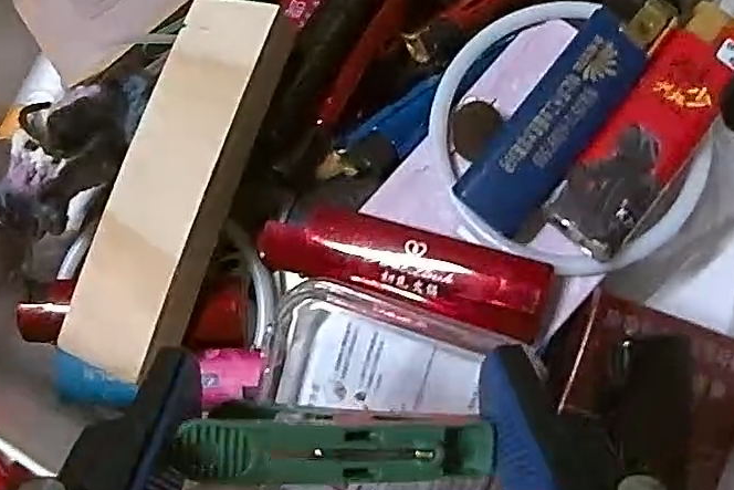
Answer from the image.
If the arm must stay on the far side of the green plastic clip from the wooden block at [187, 197], which side of the green plastic clip should it be on, left or right? Right.
Would the green plastic clip have to shift left in the image to move horizontally toward the wooden block at [187, 197]? Yes.
If the lens is focused on the wooden block at [187, 197], should I tell the photographer to turn the focus nearer or farther to sharpen the green plastic clip? Nearer.
If both were identical tools, which would look larger to this wrist camera, the wooden block at [187, 197] or the green plastic clip? The green plastic clip.
